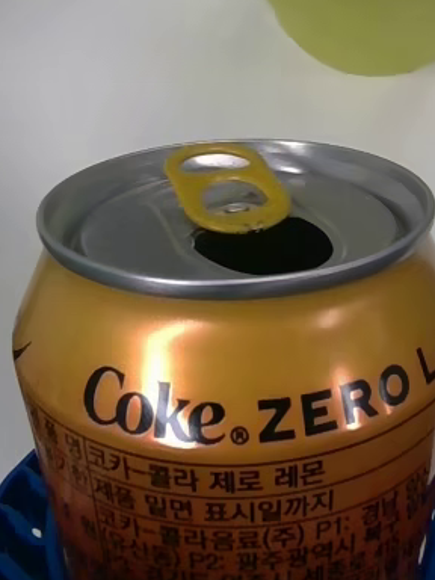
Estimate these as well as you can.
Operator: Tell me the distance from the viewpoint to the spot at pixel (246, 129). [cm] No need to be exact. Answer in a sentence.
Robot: The depth of the spot at pixel (246, 129) is 45 cm.
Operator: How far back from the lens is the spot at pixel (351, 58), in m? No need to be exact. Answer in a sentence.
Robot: From where the picture was taken, the spot at pixel (351, 58) is about 0.37 m away.
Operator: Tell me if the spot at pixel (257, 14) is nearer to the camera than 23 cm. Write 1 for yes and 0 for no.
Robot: 0
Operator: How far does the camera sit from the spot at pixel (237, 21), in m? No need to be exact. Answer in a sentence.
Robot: Looking through the camera, the spot at pixel (237, 21) is about 0.44 m away.
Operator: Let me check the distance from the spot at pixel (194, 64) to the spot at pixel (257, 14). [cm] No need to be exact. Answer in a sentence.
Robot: The spot at pixel (194, 64) and the spot at pixel (257, 14) sit about 6 cm from each other.
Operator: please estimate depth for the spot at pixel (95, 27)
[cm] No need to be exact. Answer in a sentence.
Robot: The range from the camera to the spot at pixel (95, 27) is 47 cm.
